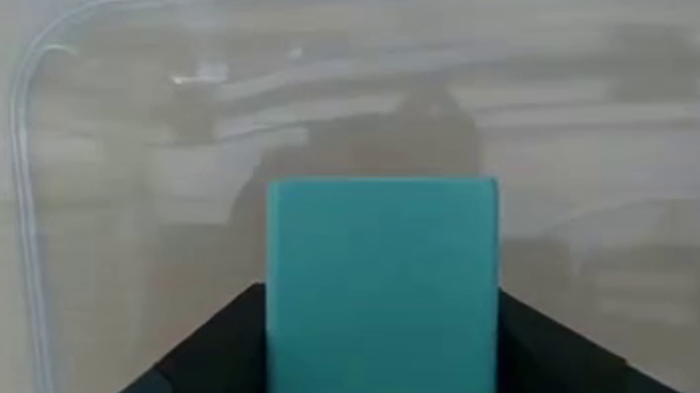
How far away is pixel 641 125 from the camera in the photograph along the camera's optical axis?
11.5cm

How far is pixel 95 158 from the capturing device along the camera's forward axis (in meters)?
0.115

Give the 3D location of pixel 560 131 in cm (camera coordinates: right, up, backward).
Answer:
(3.7, 1.2, -11.5)

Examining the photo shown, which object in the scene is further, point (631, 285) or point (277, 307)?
point (631, 285)

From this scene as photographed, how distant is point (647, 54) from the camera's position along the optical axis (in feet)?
0.376

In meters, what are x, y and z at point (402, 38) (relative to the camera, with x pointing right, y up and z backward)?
(0.009, 0.029, -0.116)

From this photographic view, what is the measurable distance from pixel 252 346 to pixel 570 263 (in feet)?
0.210

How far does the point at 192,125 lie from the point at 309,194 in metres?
0.042

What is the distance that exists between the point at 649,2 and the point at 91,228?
0.354ft

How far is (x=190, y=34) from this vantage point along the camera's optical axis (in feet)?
0.377

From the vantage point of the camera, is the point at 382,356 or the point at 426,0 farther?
the point at 426,0

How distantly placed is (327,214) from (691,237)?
0.234ft

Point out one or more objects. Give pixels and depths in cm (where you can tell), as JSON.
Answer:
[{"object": "clear plastic container", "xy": [62, 70]}, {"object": "light cyan block", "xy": [380, 324], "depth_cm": 8.2}]

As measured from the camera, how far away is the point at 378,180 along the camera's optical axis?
0.083 meters

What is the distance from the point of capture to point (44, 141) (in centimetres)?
11.4

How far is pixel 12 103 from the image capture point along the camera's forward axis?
11.4 centimetres

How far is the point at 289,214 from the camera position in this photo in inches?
3.25
